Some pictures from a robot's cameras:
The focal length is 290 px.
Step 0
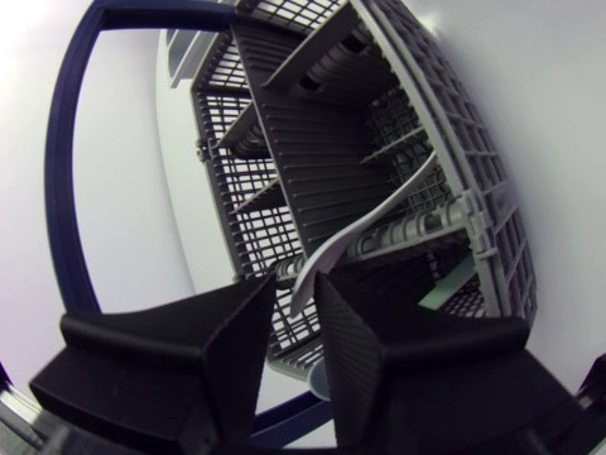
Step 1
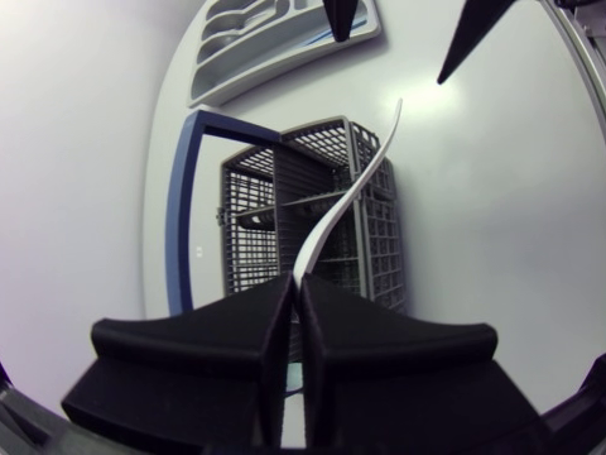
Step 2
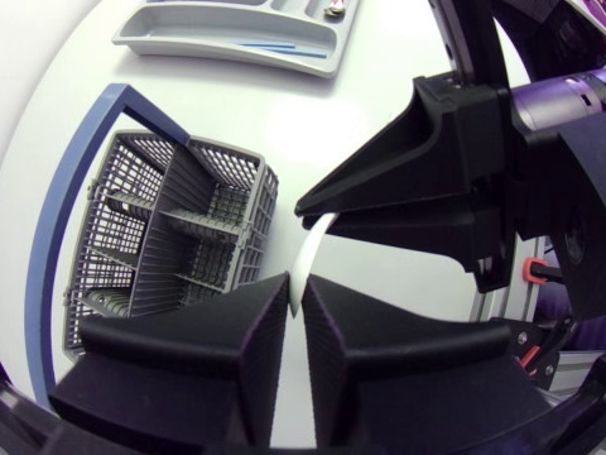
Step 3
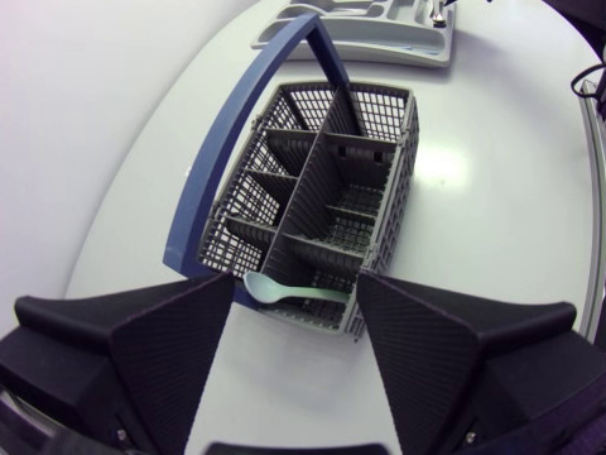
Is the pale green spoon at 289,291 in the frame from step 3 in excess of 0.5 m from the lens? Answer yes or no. no
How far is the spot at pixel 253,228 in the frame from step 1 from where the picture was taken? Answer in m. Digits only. 0.308
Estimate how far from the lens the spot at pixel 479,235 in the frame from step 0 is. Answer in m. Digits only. 0.074
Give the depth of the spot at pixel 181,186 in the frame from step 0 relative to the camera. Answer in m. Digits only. 0.564
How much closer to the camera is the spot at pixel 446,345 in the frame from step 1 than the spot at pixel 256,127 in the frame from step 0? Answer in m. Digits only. 0.144
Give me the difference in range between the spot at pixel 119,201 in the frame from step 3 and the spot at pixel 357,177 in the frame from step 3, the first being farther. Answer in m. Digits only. 0.230
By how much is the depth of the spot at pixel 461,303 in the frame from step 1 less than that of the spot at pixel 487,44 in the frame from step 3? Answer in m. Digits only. 0.091
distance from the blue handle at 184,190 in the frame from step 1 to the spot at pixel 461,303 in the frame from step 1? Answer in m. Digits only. 0.268
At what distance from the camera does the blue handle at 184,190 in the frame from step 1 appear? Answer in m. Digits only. 0.157
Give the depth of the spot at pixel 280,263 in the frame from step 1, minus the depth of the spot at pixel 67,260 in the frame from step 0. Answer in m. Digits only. 0.174
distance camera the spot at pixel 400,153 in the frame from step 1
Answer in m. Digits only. 0.298
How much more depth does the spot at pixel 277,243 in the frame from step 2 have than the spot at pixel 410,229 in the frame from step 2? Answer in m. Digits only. 0.200
